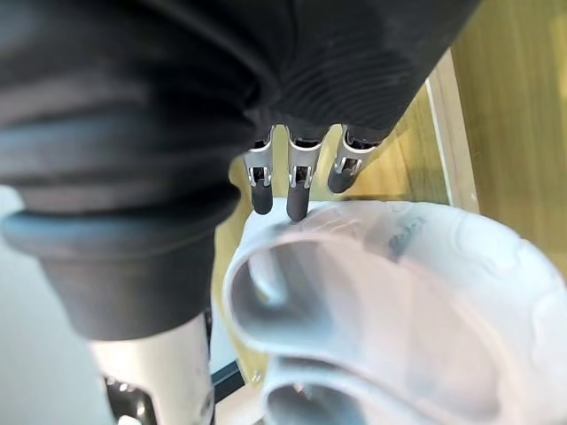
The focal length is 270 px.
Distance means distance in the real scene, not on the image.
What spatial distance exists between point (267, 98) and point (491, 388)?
0.14 metres

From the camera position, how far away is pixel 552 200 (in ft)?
0.64

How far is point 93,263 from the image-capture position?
4.6 cm

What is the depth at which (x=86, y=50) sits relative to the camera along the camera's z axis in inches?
1.26

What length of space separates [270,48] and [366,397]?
16.4 cm

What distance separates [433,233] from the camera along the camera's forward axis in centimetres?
12.5

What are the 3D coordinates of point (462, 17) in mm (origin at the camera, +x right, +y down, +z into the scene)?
(35, -39, 50)

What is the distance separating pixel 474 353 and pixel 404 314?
1.27 inches

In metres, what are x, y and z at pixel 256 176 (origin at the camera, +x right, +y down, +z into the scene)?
(-0.010, -0.024, 0.135)

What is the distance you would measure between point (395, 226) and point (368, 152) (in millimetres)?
42

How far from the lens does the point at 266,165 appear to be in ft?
0.42

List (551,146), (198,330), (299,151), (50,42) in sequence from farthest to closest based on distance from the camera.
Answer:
(551,146) → (299,151) → (198,330) → (50,42)

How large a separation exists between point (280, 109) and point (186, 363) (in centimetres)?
6.4

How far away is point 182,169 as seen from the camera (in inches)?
1.81

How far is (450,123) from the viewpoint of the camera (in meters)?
0.12

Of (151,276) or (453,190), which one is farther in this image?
(453,190)

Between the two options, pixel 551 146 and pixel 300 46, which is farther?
pixel 551 146

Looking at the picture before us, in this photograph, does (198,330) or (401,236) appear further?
(401,236)

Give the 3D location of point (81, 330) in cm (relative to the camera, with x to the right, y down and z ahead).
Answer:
(-3.9, 2.1, 5.4)

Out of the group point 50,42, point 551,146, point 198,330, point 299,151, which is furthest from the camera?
point 551,146

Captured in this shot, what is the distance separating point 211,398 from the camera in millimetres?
73

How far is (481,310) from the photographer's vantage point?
109 mm
